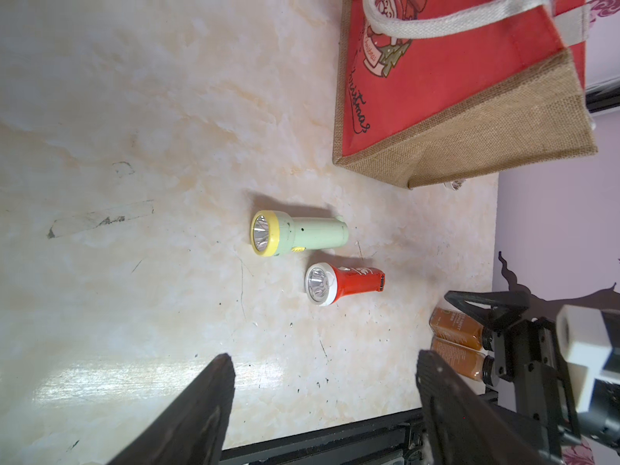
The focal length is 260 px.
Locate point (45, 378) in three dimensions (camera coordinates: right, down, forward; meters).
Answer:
(-0.190, 0.098, 0.201)

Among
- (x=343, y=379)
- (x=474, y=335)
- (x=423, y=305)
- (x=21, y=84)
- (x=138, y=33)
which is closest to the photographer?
(x=21, y=84)

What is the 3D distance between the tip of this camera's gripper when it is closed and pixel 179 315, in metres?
0.200

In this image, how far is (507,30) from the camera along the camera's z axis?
0.190 meters

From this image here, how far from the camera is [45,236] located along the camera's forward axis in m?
0.200

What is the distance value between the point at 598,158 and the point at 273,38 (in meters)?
0.870

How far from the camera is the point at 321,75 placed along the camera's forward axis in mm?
348

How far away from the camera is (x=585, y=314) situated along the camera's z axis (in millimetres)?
186

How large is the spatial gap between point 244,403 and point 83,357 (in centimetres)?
15.1

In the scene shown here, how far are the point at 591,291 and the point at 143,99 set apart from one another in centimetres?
93.4

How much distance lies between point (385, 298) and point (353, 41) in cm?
36.4

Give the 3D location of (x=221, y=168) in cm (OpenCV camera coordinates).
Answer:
(-9.0, -6.3, 27.1)

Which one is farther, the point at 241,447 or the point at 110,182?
the point at 241,447

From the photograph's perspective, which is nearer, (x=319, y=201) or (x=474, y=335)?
(x=319, y=201)

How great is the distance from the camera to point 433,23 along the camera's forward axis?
206mm

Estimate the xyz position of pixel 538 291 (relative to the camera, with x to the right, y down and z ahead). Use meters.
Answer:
(0.616, 0.149, 0.674)

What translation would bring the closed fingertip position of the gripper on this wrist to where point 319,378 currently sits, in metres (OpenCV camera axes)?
(0.008, 0.129, 0.247)

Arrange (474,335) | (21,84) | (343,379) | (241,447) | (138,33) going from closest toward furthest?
(21,84) < (138,33) < (241,447) < (343,379) < (474,335)

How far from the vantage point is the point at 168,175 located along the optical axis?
244 millimetres

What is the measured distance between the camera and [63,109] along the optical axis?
203mm

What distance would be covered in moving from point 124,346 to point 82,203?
11.3 centimetres

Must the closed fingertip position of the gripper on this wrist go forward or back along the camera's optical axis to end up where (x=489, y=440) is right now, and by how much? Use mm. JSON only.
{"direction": "back", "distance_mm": 36}

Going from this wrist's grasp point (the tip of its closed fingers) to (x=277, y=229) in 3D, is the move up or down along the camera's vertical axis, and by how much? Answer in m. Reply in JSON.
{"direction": "up", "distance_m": 0.050}

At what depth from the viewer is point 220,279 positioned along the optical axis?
0.272m

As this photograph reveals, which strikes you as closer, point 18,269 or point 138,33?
point 18,269

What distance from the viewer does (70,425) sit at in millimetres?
209

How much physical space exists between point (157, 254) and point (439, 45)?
0.320m
